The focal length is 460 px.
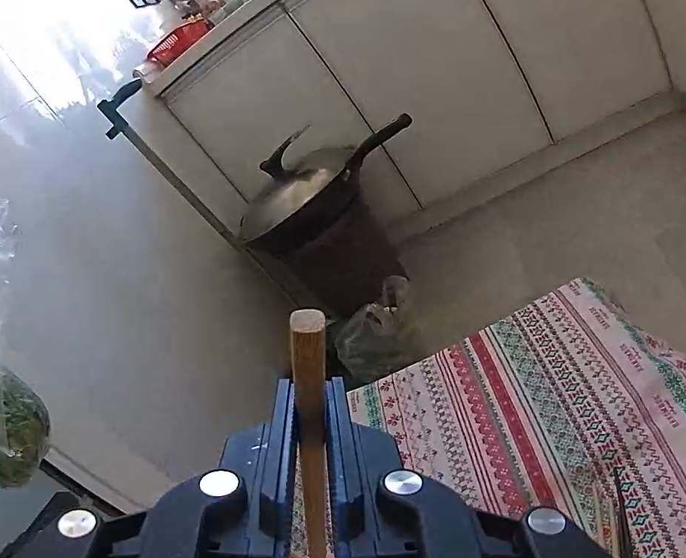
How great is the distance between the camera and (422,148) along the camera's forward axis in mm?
1099

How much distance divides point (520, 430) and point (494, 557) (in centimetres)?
39.1

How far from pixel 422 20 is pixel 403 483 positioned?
104.5 centimetres

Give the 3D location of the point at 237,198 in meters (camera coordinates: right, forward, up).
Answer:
(-0.284, 1.209, 0.220)

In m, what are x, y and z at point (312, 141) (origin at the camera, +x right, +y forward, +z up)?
(-0.072, 1.102, 0.340)

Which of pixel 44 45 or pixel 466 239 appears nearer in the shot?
pixel 44 45

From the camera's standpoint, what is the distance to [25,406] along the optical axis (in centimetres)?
29.0

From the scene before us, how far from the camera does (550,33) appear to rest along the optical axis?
0.885 meters

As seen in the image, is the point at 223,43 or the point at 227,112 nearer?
the point at 223,43

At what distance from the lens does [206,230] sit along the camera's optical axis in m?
1.016

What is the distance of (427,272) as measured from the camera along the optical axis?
3.748 feet

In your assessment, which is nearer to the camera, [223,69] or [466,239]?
[223,69]

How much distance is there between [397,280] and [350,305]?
5.53 inches

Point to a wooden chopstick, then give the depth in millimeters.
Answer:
[309,378], 106 millimeters

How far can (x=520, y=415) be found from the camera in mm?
421

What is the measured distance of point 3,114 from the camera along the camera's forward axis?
59.6 cm

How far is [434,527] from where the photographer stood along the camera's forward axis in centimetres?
6.5

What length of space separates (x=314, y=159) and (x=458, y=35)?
44.4cm
